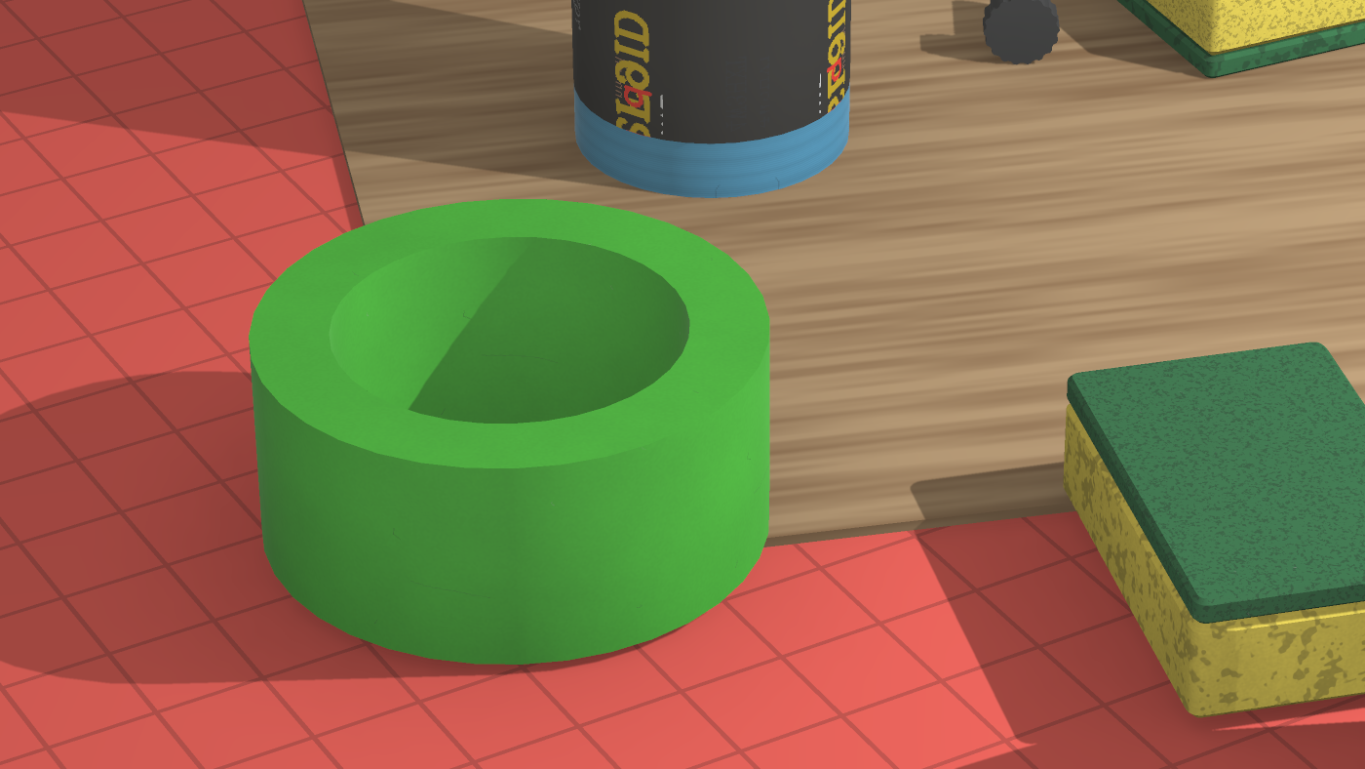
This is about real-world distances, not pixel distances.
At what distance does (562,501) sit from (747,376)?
51mm

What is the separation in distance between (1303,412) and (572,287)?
0.528 ft

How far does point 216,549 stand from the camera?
98.7cm

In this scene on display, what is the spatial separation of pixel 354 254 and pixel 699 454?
0.10 m

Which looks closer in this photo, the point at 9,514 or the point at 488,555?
the point at 488,555

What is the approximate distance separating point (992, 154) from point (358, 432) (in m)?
0.25

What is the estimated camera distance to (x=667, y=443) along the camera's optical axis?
930 millimetres

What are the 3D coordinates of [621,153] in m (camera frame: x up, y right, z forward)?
(0.056, -0.015, 1.113)

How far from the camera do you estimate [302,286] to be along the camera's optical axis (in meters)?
0.98

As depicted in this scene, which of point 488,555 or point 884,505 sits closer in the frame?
point 488,555

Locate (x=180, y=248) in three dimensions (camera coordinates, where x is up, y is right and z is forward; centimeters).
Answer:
(3.2, -12.0, 109.6)

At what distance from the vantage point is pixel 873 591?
971 mm

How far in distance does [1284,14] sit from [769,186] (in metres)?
0.15

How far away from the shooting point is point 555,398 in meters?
1.02

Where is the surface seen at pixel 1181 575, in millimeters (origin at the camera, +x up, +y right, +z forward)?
(-38, 100, 919)

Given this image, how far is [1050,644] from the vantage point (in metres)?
0.95

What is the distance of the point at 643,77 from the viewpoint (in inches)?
43.19

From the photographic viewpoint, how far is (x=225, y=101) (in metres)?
1.16

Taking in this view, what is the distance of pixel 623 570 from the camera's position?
940 millimetres

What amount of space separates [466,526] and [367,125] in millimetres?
237
